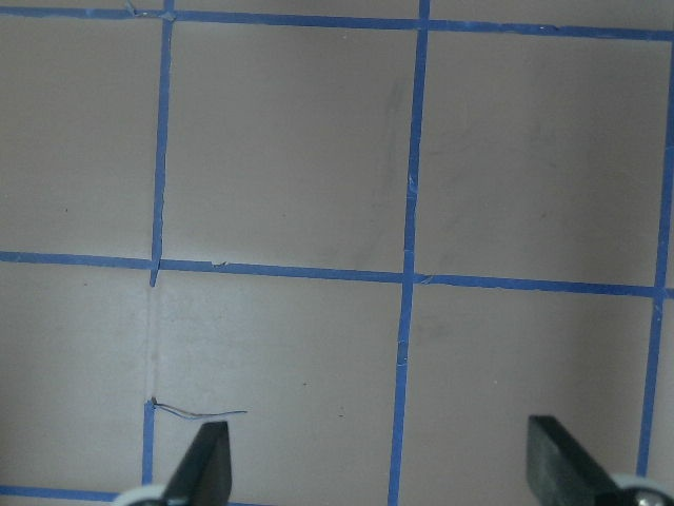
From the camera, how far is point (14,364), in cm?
49.0

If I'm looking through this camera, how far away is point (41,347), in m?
0.488

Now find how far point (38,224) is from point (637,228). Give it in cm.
58.0

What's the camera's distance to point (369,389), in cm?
47.8

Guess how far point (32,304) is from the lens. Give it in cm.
48.6

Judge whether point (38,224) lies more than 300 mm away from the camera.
Yes.

